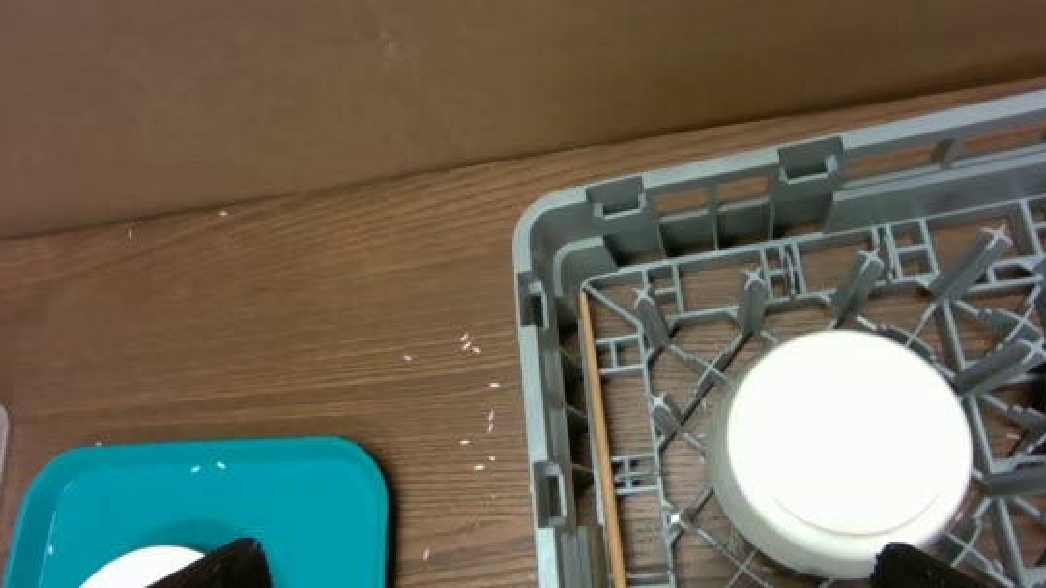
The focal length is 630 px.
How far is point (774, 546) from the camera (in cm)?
28.2
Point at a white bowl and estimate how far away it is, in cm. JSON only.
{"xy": [838, 438], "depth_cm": 26.5}
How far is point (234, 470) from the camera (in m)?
0.44
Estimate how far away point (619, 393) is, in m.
0.39
